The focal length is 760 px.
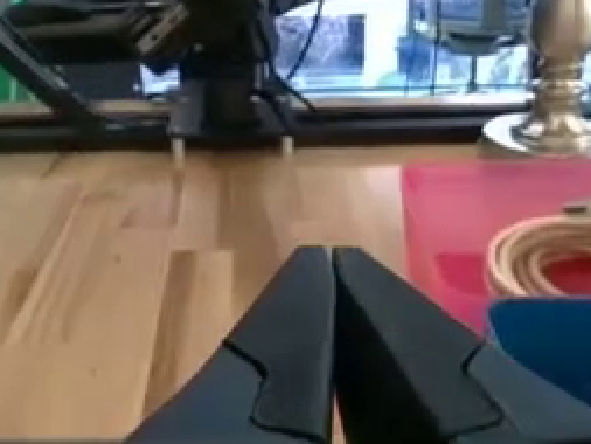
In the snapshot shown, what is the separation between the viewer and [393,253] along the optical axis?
21.87 inches

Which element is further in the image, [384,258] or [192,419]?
[384,258]

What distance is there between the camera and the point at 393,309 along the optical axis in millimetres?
85

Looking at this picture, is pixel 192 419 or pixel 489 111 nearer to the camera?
pixel 192 419

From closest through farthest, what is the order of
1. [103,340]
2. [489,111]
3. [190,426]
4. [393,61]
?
[190,426] < [103,340] < [489,111] < [393,61]

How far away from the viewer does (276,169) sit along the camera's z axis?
0.704m

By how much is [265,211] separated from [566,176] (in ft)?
0.758

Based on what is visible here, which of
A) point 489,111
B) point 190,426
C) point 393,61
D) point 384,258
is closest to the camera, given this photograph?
point 190,426

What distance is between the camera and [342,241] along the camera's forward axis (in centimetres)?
57.0

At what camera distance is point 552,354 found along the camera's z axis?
14.63 inches

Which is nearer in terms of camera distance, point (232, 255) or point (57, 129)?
point (232, 255)

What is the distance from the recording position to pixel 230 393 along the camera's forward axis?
0.066 meters

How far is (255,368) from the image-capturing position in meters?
0.071

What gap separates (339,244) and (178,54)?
7.87 inches

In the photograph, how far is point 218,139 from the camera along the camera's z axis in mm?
742

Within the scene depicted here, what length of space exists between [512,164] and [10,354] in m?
0.353

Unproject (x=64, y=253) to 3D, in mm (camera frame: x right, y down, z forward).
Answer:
(-167, 22, 548)

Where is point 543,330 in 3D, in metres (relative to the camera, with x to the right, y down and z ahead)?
(0.116, 0.050, 0.368)

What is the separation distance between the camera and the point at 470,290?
0.506 meters

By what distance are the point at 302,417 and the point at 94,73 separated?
1.017 meters

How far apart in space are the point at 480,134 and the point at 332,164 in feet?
0.542

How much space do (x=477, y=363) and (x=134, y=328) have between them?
0.409 metres

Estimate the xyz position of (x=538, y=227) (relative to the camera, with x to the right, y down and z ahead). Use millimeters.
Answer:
(156, 3, 498)
